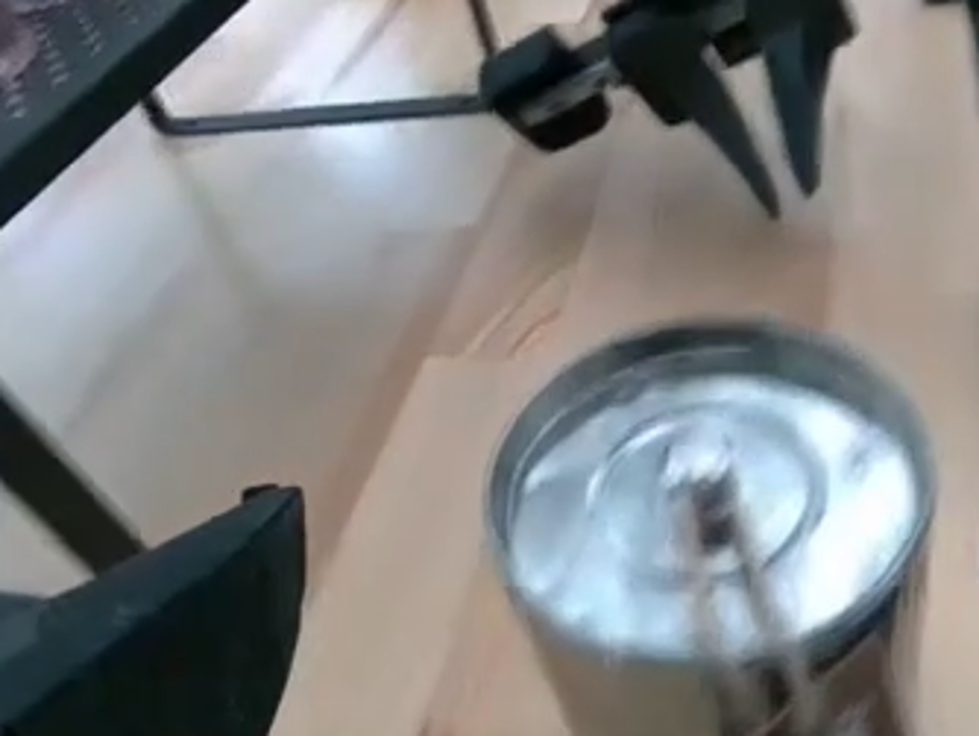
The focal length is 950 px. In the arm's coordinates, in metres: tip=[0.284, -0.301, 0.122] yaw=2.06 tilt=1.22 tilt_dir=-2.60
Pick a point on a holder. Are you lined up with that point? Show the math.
Holder: at (713, 541)
Spot straight below the gripper: below the image
Error right in the image ≈ 0.008 m
Error up in the image ≈ 0.026 m
Image right, in the arm's axes = (cos(yaw), sin(yaw)) = (cos(2.06), sin(2.06)) = (-0.470, 0.883)
Image up, in the arm's axes = (-sin(yaw), cos(yaw)) = (-0.883, -0.470)
Move = error right × image right + error up × image up = 0.008 × (-0.470, 0.883) + 0.026 × (-0.883, -0.470) = (-0.027, -0.005) m
New position = tip + move = (0.284, -0.301) + (-0.027, -0.005) = (0.257, -0.306) m
Distance to move = √((-0.027)² + (-0.005)²) = 0.027 m
Lined up (within 0.02 m)? 0.027 ≥ 0.02, so no
